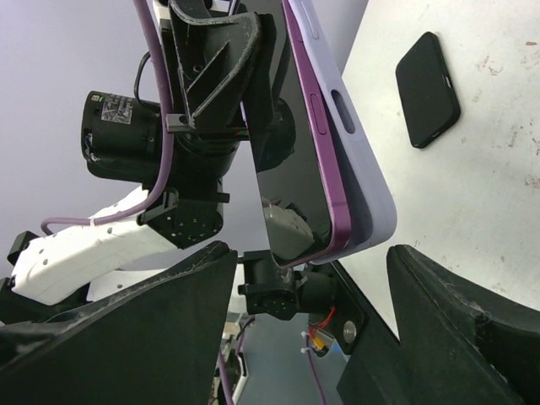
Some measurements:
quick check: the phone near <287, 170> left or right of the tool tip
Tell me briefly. Easy: left.
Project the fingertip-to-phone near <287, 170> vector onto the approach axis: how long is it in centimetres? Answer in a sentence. The phone near <287, 170> is 3.4 cm ahead.
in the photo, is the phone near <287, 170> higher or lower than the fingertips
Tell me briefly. The phone near <287, 170> is higher in the photo.
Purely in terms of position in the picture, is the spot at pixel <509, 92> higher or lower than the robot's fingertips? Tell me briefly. In the picture, the spot at pixel <509, 92> appears higher than the robot's fingertips.
